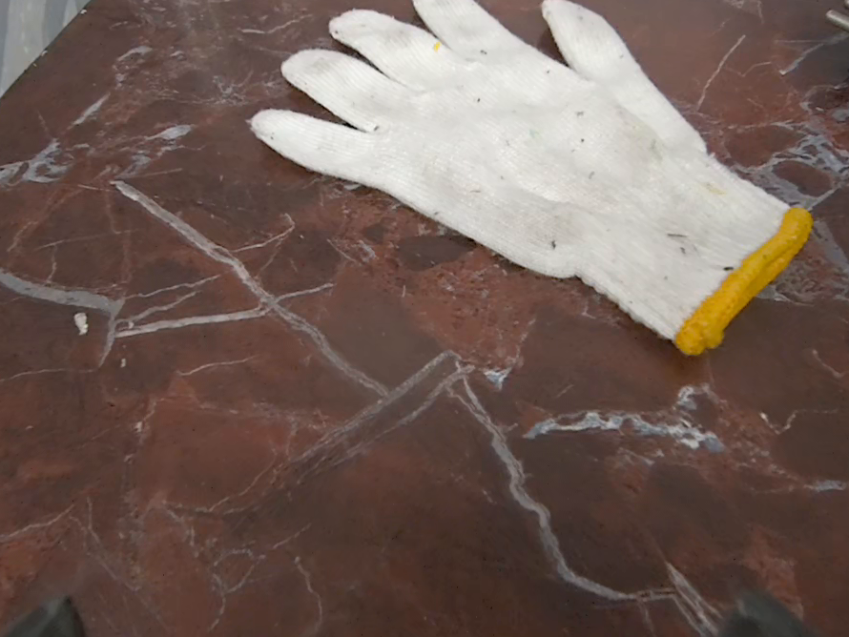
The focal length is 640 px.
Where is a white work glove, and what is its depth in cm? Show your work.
Pixel: (548, 157)
Endpoints: (330, 31), (791, 257)
Size in pixels = √((791 − 330)² + (257 − 31)²) = 513 px
Actual size ≈ 20.8 cm
Depth = focal length × actual size / size in pixels = 640 × 20.8 / 513 = 25.9 cm
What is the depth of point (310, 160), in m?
0.25
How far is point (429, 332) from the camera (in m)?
0.21
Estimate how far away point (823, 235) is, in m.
0.23
